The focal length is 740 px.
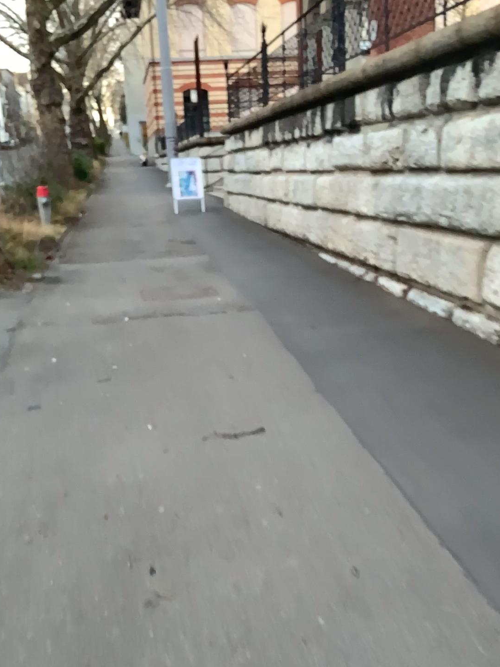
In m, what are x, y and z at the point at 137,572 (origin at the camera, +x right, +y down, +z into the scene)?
(-0.40, 0.84, 2.60)

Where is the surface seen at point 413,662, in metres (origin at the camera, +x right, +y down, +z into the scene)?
(0.46, 0.93, 2.10)

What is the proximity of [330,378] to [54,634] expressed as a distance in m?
2.58

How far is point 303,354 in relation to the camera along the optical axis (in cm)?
501

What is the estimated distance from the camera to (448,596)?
238 cm

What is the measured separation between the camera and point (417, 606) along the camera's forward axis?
7.67ft

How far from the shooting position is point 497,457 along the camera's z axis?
3.35m

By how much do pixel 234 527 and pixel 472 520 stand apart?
0.91 meters

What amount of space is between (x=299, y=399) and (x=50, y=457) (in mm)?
1411

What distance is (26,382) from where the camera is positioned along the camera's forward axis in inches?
186

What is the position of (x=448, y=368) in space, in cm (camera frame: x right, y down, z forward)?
(122, 22, 462)

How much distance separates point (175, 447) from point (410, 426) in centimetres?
118

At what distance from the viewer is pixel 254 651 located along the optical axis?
7.14 ft

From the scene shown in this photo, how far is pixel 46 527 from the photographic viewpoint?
2.94 meters

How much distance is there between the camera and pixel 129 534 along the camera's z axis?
9.37 feet

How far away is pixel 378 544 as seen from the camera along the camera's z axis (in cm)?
271
